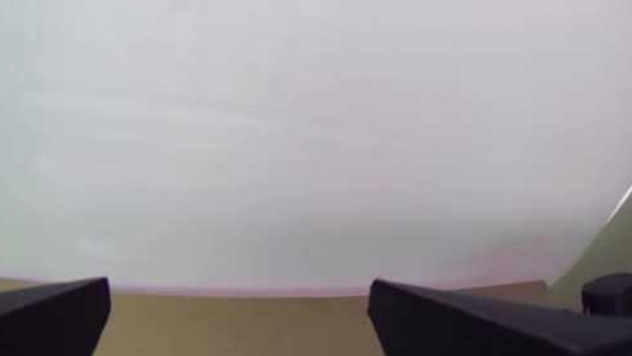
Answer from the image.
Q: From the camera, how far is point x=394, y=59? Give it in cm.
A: 43.5 centimetres
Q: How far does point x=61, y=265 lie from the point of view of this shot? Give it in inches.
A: 17.6 inches
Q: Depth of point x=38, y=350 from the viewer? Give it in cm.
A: 6.3 centimetres
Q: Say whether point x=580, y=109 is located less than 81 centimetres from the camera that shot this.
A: yes
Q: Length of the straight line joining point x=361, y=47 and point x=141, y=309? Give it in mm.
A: 393 millimetres
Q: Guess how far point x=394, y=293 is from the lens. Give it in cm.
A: 9.9 centimetres
